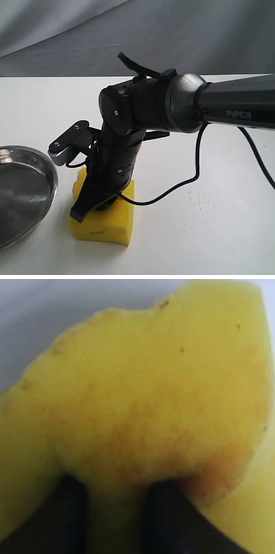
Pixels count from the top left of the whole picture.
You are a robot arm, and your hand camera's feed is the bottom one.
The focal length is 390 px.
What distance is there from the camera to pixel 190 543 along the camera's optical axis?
7.8cm

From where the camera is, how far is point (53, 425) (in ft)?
0.380

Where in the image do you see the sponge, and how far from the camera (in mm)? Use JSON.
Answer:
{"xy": [160, 397], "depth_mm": 117}

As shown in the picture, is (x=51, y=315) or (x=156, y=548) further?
(x=51, y=315)

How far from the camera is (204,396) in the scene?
4.72 inches

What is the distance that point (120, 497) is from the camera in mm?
117

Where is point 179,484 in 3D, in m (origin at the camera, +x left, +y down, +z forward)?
(-0.012, 0.020, 0.120)

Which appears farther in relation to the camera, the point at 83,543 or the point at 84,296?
the point at 84,296

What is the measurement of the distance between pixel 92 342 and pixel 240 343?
45 millimetres

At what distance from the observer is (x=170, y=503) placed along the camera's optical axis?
0.097 metres

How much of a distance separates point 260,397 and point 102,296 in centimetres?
6.5

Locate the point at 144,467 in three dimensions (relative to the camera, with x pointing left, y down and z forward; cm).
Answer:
(-0.2, 1.5, 11.6)

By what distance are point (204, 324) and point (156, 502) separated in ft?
0.183

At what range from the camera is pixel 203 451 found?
0.396 ft

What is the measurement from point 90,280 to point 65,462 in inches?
2.66

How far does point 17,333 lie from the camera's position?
0.145 metres

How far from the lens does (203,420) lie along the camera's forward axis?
0.120m
